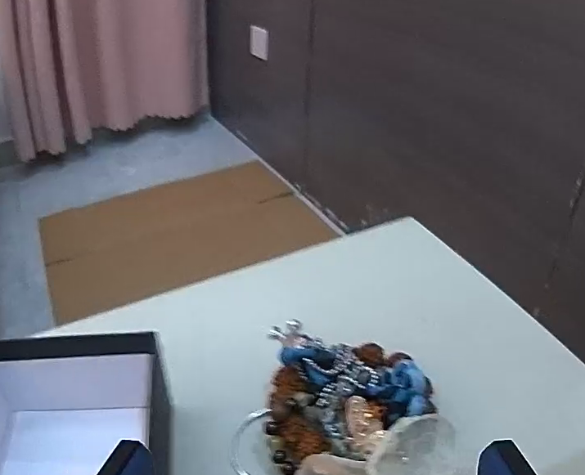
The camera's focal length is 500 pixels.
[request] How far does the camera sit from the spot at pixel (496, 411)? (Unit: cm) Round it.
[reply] 26 centimetres.
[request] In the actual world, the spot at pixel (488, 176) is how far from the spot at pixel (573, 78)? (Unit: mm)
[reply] 229 millimetres.
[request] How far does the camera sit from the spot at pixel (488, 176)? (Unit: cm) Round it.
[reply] 76 centimetres.
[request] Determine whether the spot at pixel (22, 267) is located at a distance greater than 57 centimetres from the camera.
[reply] Yes.
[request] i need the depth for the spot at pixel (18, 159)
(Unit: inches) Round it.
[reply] 59 inches.
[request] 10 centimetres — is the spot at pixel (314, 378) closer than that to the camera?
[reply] No.
